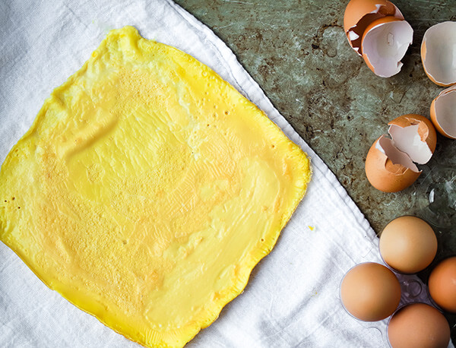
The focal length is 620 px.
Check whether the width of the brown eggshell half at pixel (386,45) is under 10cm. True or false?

True

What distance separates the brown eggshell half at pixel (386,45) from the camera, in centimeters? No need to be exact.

48

